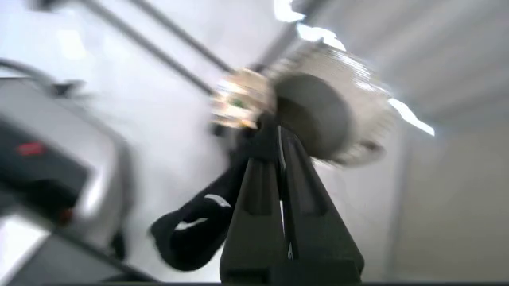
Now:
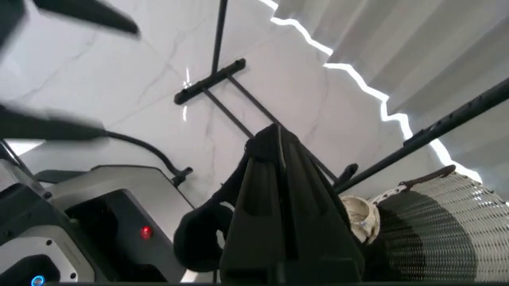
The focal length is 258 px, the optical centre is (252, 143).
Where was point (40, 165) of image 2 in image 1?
out of view
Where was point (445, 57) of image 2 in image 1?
out of view
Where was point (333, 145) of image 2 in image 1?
[235, 46]
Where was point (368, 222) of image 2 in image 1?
[257, 88]
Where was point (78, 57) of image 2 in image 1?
out of view
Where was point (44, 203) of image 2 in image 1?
out of view
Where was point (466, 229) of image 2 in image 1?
[346, 97]
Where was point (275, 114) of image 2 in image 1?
[168, 17]
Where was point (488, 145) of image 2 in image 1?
[367, 32]
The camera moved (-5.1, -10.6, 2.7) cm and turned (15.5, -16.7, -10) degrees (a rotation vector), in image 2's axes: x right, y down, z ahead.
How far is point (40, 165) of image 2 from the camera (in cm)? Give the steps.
In image 1: out of view, so can't triangulate
Depth ~ 83.8 cm
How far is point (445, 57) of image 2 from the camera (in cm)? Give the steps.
In image 1: out of view, so can't triangulate
Depth ~ 107.4 cm
